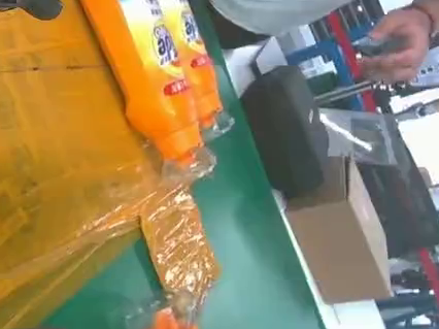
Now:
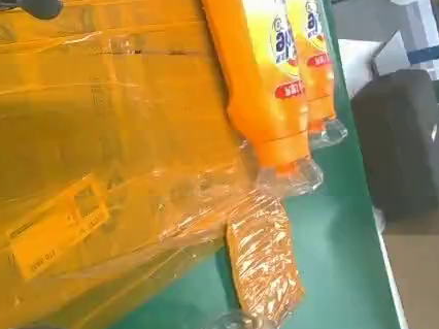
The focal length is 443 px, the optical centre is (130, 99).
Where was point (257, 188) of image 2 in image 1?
[163, 180]
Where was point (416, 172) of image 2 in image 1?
[302, 152]
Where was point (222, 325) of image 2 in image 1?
[146, 304]
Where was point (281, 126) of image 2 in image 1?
[174, 119]
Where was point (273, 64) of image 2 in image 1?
[158, 66]
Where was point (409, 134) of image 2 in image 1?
[289, 120]
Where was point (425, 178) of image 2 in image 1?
[309, 156]
